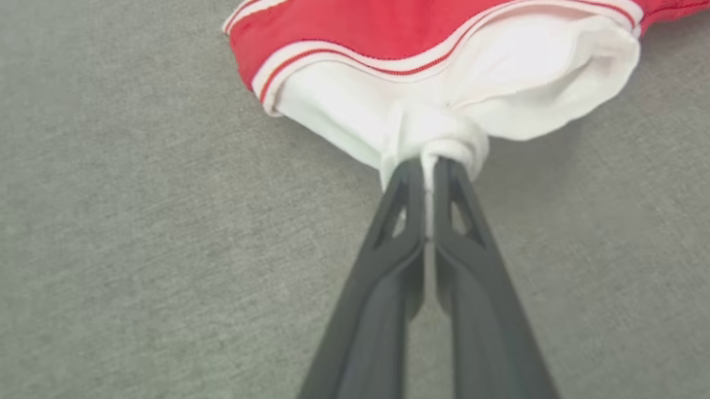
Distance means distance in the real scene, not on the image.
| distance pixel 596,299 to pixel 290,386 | 0.11 m |
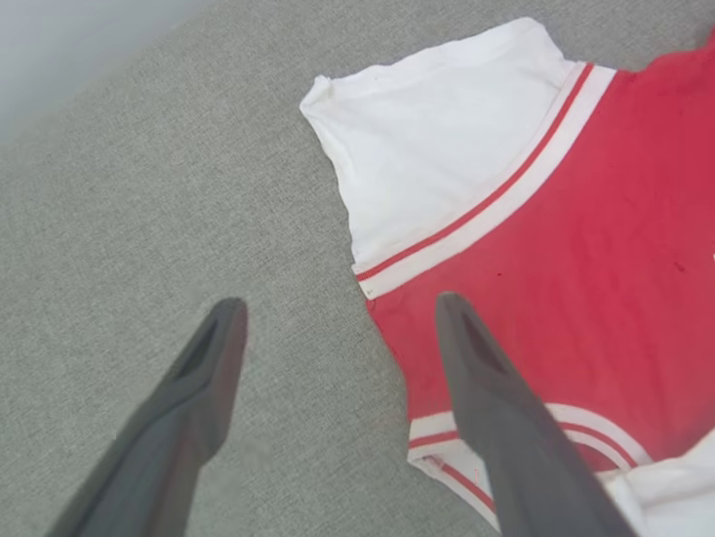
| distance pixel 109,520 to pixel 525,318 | 0.19 m |
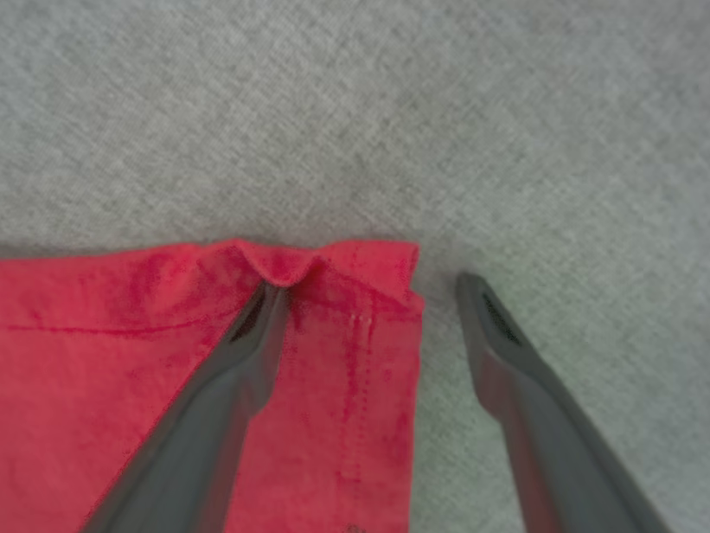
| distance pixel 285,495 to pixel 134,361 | 0.05 m |
